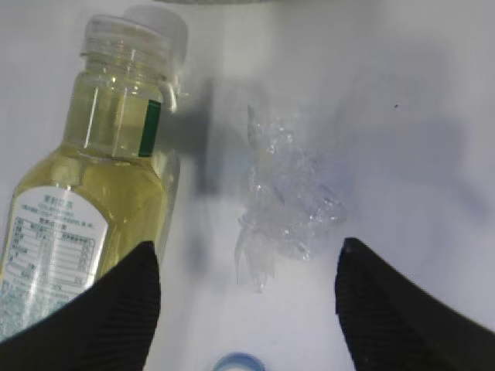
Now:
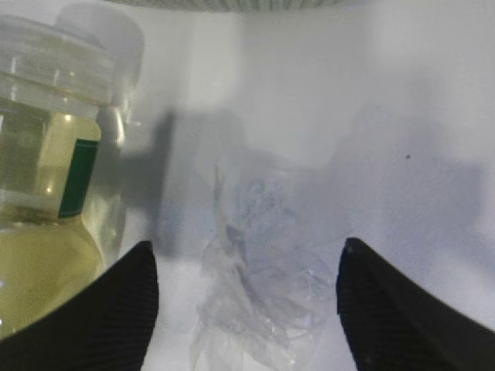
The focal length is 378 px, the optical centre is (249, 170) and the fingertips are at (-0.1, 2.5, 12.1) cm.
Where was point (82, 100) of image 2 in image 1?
[150, 72]
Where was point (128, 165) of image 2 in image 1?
[181, 125]
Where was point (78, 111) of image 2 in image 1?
[148, 81]
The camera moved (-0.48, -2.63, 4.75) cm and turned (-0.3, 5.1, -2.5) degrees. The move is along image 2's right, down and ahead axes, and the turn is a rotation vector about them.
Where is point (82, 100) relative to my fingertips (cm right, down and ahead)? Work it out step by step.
Same point in image 1: (150, 72)
Lens distortion: small
Corrected for the turn = (150, 72) rotated by (0.3, -5.1, 2.5) degrees = (118, 62)
Disparity in y = 62 − 100 = -38 px
Pixels from centre = 62 − 170 = -108 px
Depth = (focal length × move down − pixels from centre × move ahead) ÷ disparity = (378 × (-2.63) − (-108) × 4.75) ÷ (-38) = (-994.14 − (-513)) ÷ (-38) = -481.14 ÷ (-38) = 12.7 cm
Right of the camera = (x − centre x) × depth ÷ focal length = (82 − 249) × 12.7 ÷ 378 = -5.6 cm
Down from the camera = (y − centre y) × depth ÷ focal length = (100 − 170) × 12.7 ÷ 378 = -2.4 cm
From the fingertips = (right, down, depth) − fingertips = (-5.6, -2.4, 12.7) − (-0.1, 2.5, 12.1) = (-5.5, -4.9, 0.6) cm
Between the fingers? no
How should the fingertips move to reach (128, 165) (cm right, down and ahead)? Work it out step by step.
Same point in image 1: (181, 125)
Lens distortion: small
Corrected for the turn = (181, 125) rotated by (0.3, -5.1, 2.5) degrees = (148, 118)
Disparity in y = 118 − 165 = -47 px
Pixels from centre = 118 − 170 = -52 px
Depth = (focal length × move down − pixels from centre × move ahead) ÷ disparity = (378 × (-2.63) − (-52) × 4.75) ÷ (-47) = (-994.14 − (-247)) ÷ (-47) = -747.14 ÷ (-47) = 15.9 cm
Right of the camera = (x − centre x) × depth ÷ focal length = (128 − 249) × 15.9 ÷ 378 = -5.1 cm
Down from the camera = (y − centre y) × depth ÷ focal length = (165 − 170) × 15.9 ÷ 378 = -0.2 cm
From the fingertips = (right, down, depth) − fingertips = (-5.1, -0.2, 15.9) − (-0.1, 2.5, 12.1) = (-5.0, -2.7, 3.8) cm
Between the fingers? no
